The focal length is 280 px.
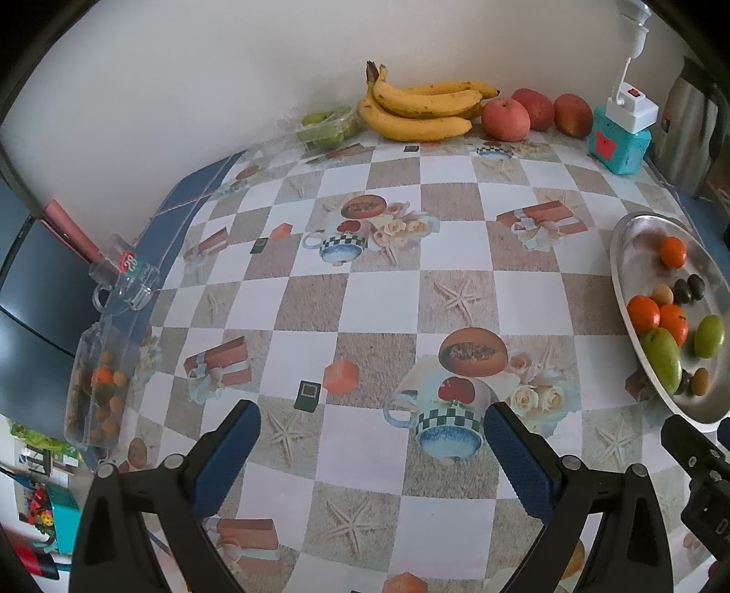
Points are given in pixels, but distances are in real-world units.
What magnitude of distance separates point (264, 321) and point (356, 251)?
0.376 ft

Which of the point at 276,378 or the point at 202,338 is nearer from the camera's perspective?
the point at 276,378

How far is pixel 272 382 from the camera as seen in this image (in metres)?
0.23

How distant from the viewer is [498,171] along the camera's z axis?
0.922ft

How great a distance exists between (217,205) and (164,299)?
0.585 feet

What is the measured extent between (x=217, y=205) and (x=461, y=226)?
0.39 metres

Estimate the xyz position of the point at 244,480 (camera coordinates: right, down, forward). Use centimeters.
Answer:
(-10.8, 13.7, 19.6)

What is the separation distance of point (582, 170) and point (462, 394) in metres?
0.34

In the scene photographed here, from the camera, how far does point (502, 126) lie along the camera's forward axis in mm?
285

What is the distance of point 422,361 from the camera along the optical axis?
0.689 ft

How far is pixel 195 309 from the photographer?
0.995 ft

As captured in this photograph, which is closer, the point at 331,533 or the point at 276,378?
the point at 331,533

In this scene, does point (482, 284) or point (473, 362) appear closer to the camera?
point (473, 362)

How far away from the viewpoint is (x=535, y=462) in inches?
2.60

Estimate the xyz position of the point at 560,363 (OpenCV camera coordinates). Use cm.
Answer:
(14.7, 3.3, 17.9)

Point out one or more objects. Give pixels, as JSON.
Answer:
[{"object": "glass mug", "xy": [125, 278]}]

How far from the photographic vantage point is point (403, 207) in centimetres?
28.8

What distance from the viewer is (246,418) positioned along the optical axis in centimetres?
9.4
